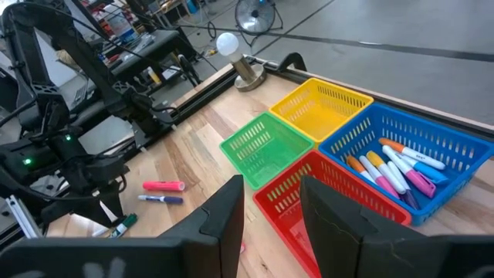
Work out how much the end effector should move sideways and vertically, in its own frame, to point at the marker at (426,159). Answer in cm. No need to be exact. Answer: It's 22cm right and 8cm down.
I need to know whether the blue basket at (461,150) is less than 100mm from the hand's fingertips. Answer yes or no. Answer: No
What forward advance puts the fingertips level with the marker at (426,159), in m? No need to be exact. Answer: The marker at (426,159) is 0.19m ahead.
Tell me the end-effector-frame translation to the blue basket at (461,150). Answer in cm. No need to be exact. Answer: Shift 23cm right, 5cm down and 17cm forward.
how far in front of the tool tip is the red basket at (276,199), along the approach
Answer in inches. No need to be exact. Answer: Still 8in.
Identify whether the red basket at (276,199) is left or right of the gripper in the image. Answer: The answer is right.
